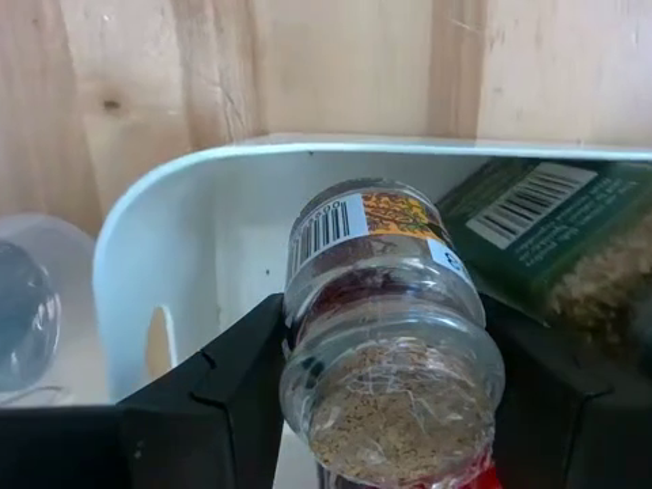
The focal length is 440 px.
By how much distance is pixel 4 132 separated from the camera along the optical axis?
14.1cm

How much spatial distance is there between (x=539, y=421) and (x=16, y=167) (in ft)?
0.537

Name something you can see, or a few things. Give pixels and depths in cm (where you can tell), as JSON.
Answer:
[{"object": "clear glass spice jar", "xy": [385, 341]}, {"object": "white bin", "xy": [201, 204], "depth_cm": 15.2}]

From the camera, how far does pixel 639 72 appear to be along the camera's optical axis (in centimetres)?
15.2

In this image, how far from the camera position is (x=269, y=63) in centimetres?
14.1

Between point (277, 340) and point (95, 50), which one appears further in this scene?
point (95, 50)

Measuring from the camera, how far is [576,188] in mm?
99

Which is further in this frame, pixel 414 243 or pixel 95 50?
pixel 95 50

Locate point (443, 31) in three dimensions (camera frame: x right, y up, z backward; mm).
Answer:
(38, 69, -142)

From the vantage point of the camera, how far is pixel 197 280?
0.158 m

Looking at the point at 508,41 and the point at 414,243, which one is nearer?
the point at 414,243

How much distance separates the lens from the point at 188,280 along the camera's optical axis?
0.514 feet

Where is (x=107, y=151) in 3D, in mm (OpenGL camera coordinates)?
(-71, 30, -146)

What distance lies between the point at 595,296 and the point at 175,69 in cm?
13.1

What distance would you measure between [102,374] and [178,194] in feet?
0.253

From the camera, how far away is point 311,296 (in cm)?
8.5

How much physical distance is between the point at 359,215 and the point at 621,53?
12.7 centimetres

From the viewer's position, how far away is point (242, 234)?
0.514 ft
